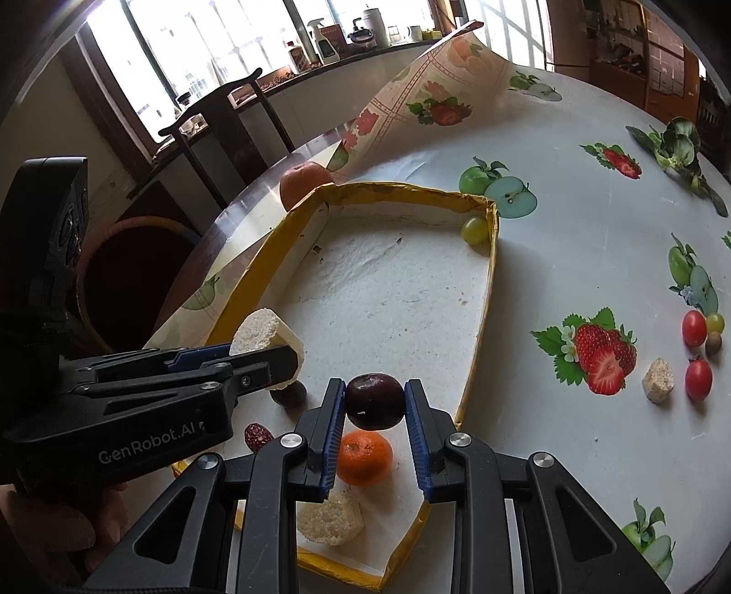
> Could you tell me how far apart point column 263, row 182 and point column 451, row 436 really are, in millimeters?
608 mm
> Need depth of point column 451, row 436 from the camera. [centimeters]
7.8 cm
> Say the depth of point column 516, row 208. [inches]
9.6 in
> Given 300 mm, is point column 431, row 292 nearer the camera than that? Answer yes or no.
yes
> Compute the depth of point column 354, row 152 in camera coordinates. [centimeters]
34.5 cm
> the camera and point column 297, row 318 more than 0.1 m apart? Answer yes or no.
yes
